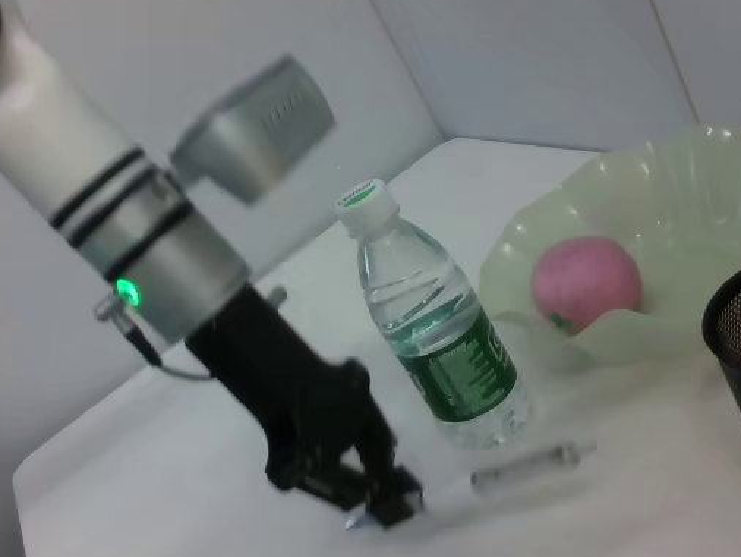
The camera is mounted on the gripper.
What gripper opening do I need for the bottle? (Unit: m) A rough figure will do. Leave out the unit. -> 0.06
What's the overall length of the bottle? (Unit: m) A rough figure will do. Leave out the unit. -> 0.18
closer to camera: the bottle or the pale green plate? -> bottle
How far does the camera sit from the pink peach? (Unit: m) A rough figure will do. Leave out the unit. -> 0.55
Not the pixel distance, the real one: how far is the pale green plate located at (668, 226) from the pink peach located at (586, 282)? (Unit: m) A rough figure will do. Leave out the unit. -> 0.12
